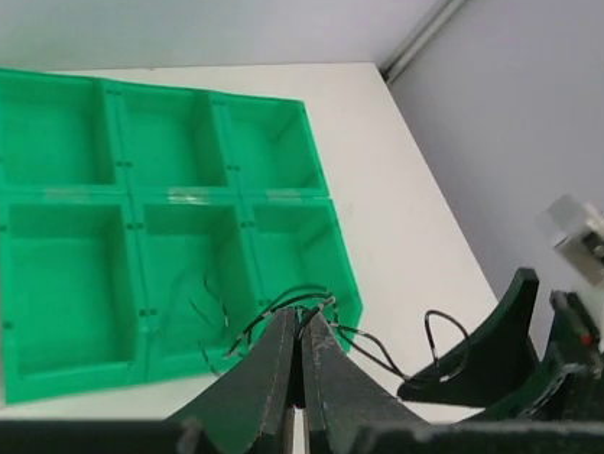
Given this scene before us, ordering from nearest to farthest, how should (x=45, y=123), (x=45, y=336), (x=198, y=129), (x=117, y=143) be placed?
(x=45, y=336), (x=117, y=143), (x=45, y=123), (x=198, y=129)

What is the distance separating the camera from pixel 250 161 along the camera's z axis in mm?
749

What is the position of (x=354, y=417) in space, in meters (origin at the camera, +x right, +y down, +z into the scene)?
(0.007, 0.026, 0.077)

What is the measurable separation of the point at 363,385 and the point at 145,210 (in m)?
0.516

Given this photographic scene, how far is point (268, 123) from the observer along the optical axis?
30.09 inches

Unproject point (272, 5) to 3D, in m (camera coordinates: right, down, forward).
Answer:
(-0.038, -0.284, 0.741)

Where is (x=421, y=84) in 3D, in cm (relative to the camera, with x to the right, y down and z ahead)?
(20.2, -24.0, 97.0)

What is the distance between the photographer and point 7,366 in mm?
464

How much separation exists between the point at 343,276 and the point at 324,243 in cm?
5.2

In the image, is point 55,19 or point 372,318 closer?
point 55,19

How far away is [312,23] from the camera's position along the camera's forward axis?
2.663 ft

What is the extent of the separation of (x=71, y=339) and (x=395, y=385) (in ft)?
1.268

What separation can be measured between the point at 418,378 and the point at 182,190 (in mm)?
325

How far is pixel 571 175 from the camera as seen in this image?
0.789m

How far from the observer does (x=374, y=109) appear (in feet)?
3.040

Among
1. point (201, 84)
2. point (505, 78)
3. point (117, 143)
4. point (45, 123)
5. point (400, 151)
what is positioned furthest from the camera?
point (400, 151)

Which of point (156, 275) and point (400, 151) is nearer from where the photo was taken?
point (156, 275)

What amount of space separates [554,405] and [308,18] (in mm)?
650

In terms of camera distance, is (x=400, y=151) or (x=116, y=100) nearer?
(x=116, y=100)

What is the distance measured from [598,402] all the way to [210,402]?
27.3cm

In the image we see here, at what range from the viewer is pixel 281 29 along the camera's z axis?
79.7 cm

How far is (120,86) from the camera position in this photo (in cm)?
62.7

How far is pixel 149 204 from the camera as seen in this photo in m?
0.572
